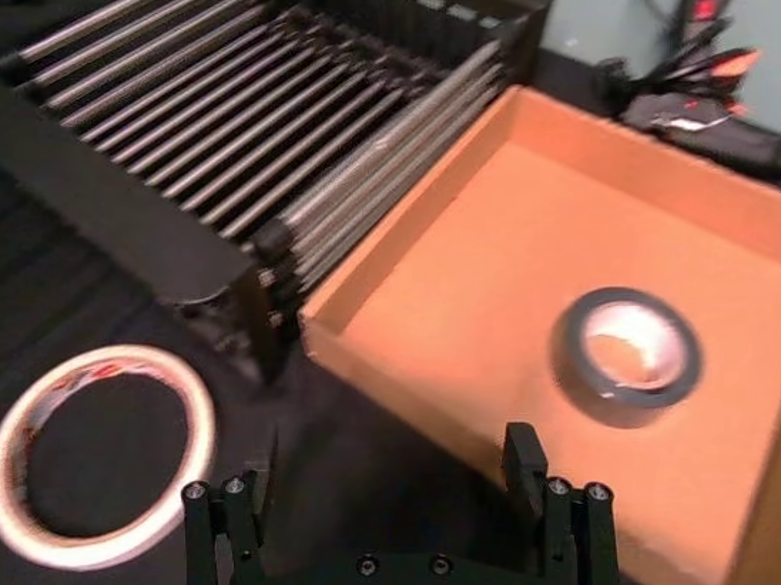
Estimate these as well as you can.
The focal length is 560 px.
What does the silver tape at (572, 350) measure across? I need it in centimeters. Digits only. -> 6
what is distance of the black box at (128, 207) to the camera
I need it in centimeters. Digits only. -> 21
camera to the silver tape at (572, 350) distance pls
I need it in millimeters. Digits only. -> 244
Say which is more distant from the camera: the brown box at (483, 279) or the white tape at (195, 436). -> brown box
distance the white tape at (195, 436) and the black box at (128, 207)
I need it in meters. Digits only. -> 0.10
